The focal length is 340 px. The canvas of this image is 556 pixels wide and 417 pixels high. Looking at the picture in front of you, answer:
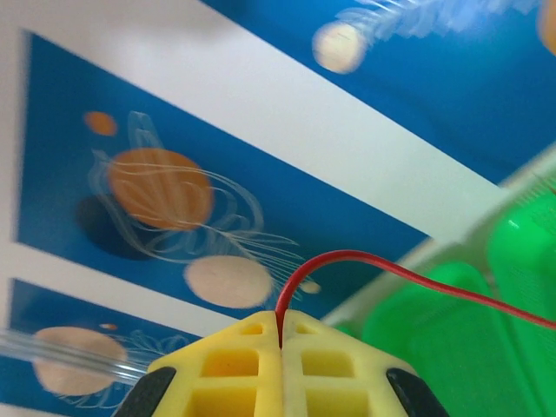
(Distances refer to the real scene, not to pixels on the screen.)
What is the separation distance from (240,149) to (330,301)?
38.8cm

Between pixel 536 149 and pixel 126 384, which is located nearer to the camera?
pixel 536 149

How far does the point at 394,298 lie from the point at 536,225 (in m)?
0.249

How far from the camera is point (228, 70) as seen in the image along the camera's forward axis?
390 mm

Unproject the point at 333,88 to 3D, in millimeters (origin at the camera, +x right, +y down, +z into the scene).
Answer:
(66, -140, 397)

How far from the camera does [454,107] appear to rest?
40.4 cm

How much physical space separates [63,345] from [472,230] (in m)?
0.991

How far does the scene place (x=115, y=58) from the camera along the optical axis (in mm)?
388

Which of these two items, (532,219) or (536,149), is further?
(532,219)

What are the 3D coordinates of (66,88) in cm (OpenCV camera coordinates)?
(-25.8, -14.8, 41.6)

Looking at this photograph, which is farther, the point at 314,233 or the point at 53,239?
the point at 53,239

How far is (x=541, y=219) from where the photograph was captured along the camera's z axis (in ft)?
1.551

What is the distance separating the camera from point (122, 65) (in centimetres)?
39.3

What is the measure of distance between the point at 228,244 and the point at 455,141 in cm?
38.0

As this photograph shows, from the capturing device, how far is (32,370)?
2.766ft

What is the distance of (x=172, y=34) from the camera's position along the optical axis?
367 mm

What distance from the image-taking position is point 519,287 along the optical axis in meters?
0.450

